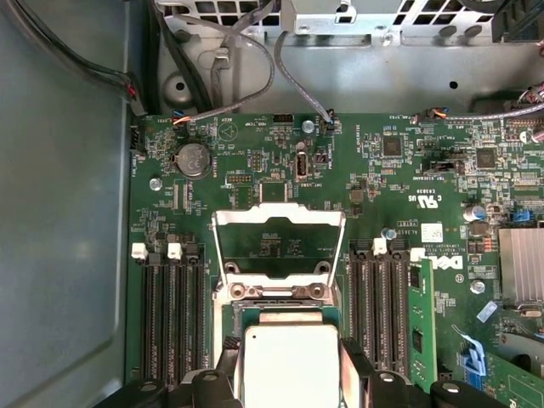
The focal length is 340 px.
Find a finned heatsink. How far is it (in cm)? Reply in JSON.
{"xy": [519, 264], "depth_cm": 19.0}
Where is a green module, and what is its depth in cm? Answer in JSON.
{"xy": [420, 327], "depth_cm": 17.9}
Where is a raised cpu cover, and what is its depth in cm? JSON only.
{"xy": [279, 210], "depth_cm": 15.2}
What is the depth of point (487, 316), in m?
0.199
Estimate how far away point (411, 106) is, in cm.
22.5
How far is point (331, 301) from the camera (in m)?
0.196
